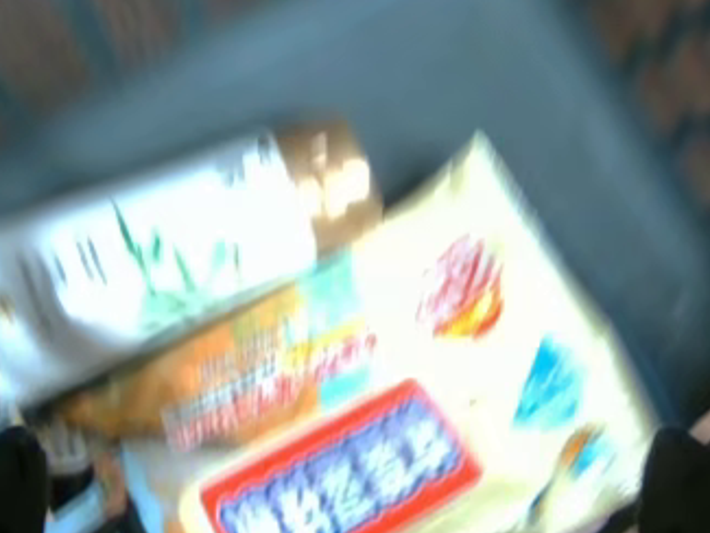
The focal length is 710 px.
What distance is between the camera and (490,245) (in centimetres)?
26.4

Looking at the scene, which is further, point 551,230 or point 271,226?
point 551,230

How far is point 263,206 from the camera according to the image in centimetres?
24.0

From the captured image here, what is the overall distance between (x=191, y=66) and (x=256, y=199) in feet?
0.26

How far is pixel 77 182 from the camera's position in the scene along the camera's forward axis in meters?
0.27

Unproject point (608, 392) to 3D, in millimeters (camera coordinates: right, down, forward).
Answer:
(91, 45, 260)

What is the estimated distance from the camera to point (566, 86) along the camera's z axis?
0.31 meters

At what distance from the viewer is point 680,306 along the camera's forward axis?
307 mm

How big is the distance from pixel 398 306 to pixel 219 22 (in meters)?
0.13

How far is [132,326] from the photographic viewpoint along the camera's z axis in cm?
24.6

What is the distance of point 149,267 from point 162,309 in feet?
0.05

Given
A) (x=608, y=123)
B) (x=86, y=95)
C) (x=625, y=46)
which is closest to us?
(x=86, y=95)

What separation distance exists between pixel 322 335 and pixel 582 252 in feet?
0.40

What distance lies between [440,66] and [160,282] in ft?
0.49

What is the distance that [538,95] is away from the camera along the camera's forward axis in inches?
12.16

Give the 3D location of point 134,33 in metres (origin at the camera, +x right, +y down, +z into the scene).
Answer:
(-0.078, -0.082, 0.244)

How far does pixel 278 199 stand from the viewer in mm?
240

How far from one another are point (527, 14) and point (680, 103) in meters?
0.08

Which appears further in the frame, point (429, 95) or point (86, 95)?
point (429, 95)

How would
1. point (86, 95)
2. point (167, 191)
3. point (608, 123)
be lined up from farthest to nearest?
point (608, 123) > point (86, 95) > point (167, 191)

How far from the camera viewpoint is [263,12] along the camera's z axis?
27.9 centimetres

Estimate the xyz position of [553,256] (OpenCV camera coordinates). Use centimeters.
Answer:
(8.3, -0.5, 30.2)

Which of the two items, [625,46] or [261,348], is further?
[625,46]
